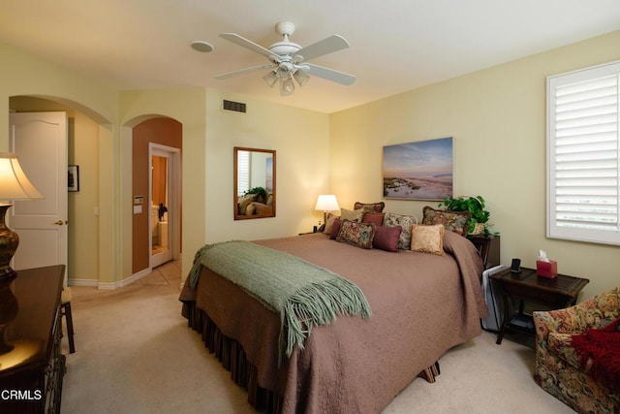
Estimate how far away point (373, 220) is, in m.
3.549
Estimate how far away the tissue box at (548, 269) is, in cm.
266.2
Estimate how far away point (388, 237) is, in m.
3.105
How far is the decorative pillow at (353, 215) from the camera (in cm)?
384.0
